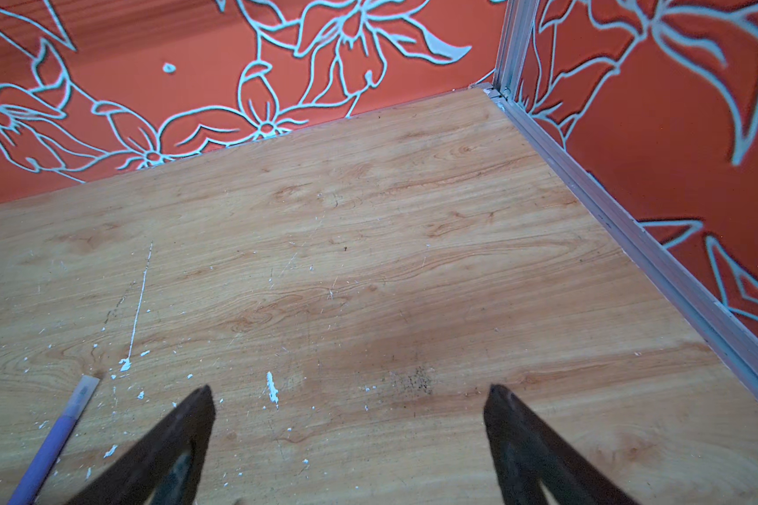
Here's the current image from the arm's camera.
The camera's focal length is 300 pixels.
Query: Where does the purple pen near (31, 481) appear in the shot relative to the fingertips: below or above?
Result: Below.
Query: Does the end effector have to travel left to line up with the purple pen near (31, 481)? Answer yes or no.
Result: Yes.
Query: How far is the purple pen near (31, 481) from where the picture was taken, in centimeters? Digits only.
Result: 25.8
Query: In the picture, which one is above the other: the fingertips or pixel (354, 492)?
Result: The fingertips.
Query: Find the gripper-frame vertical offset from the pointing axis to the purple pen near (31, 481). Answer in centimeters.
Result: down by 21.1
